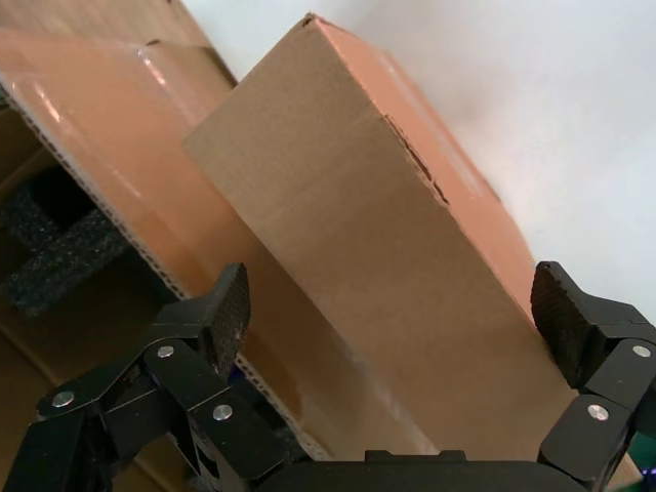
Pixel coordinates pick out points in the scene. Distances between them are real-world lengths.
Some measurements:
Judging from the image, how far is the point at [437, 37] from the point at [608, 260]? -> Looks like 24.0cm.
What's the camera's distance to the point at [568, 352]? -> 12.8cm from the camera.
the depth at the point at [46, 376]? -> Looks like 42.9cm.
What's the camera depth reading for the point at [608, 260]? -> The camera is 37.4cm from the point at [608, 260].
What's the depth to the point at [169, 92]? -> Roughly 26.1cm.
Which is closer: the point at [347, 27], the point at [30, 325]? -> Looks like the point at [347, 27].
Next, the distance between the point at [169, 92] and the point at [46, 376]. -> Approximately 32.0cm.
Say the depth of the point at [437, 37]. -> 32.2cm or so.
